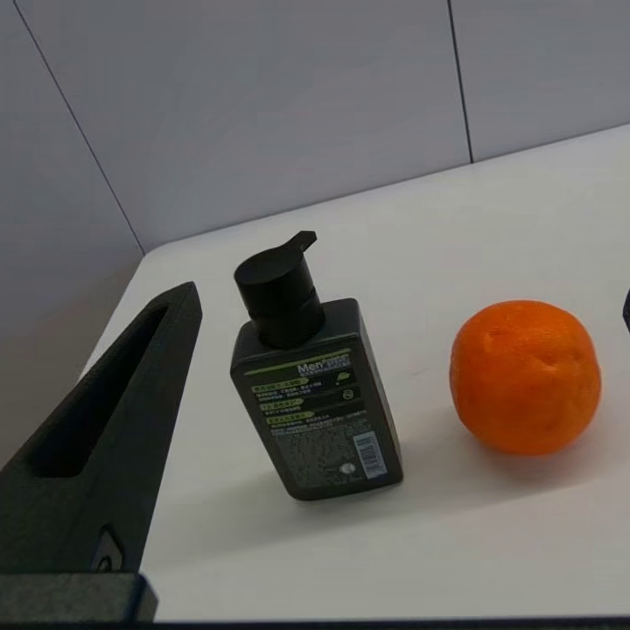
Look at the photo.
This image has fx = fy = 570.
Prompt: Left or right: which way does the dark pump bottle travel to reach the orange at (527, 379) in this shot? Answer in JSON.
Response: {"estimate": "right"}

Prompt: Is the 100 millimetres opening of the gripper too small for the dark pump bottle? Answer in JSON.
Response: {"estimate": false}

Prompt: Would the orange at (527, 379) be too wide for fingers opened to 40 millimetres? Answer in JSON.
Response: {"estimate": true}

